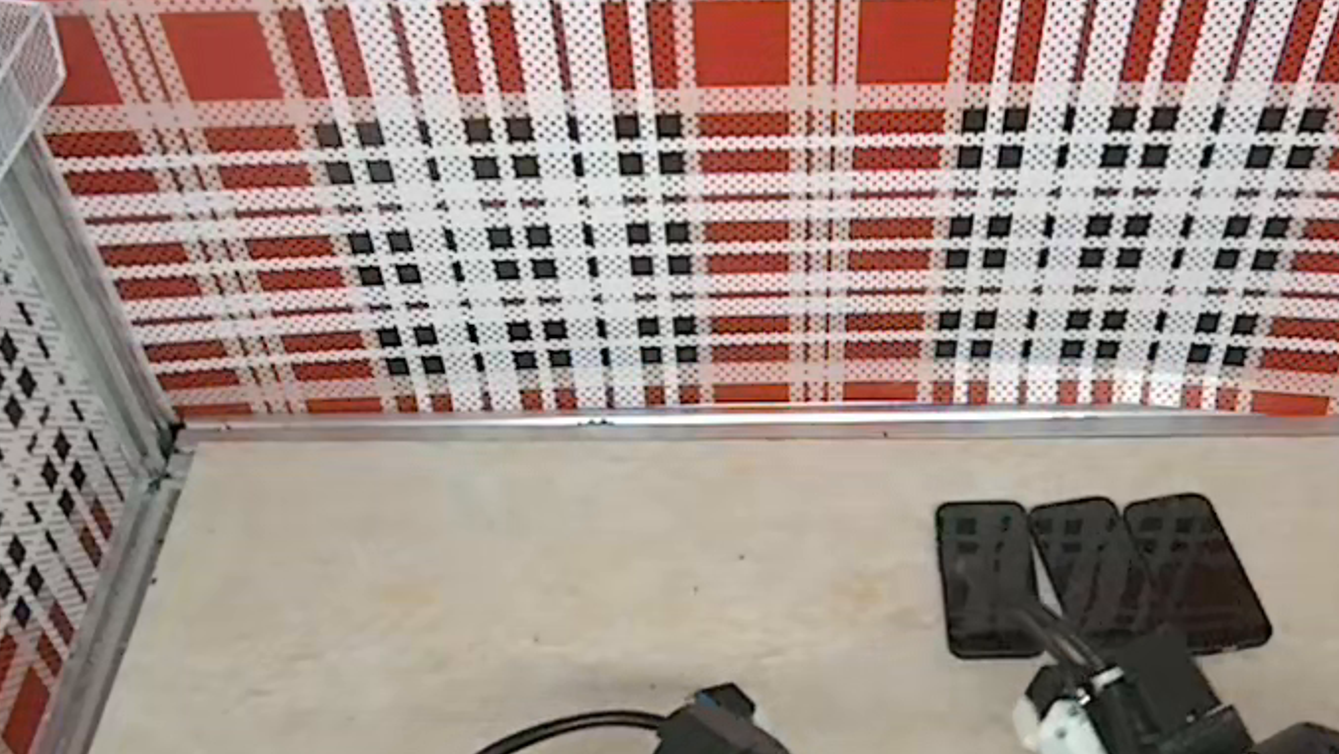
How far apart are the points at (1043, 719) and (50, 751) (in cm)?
74.8
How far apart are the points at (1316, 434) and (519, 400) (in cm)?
69.5
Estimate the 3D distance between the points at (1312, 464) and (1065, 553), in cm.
24.9
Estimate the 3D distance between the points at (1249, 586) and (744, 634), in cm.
38.9
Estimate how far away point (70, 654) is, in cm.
114.9
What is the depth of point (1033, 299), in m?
1.205
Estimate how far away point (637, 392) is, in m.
1.277
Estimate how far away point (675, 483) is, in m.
1.212
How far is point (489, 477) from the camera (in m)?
1.232
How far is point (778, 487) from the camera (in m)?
1.209
